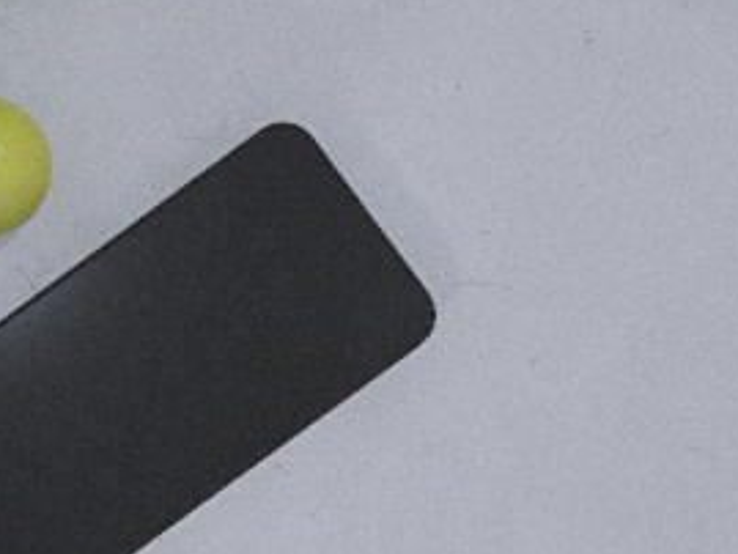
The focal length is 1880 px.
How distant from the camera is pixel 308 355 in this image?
1.727ft

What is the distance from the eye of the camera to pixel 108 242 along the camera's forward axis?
525 millimetres

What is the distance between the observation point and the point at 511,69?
53.8 centimetres

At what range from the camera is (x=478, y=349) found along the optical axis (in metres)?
0.537

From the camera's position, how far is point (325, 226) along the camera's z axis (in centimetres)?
52.7

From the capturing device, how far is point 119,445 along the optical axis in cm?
52.4
